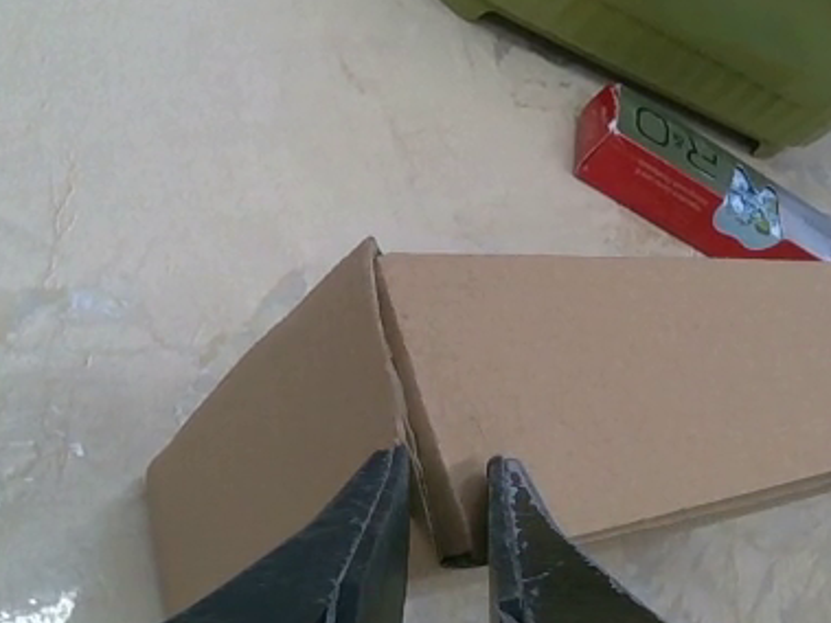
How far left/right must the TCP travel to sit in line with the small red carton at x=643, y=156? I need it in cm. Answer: 9.6 centimetres to the right
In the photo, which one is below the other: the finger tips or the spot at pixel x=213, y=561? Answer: the spot at pixel x=213, y=561
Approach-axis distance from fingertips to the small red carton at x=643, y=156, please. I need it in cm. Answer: 31.8 centimetres
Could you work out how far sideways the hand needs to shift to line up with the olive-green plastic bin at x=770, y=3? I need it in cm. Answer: 17.0 centimetres to the right
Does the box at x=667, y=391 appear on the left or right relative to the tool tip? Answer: right
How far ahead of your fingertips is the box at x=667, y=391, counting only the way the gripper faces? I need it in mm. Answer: 32 millimetres
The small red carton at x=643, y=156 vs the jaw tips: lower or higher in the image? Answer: higher
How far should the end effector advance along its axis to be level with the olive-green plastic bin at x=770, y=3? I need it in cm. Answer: 38.5 centimetres
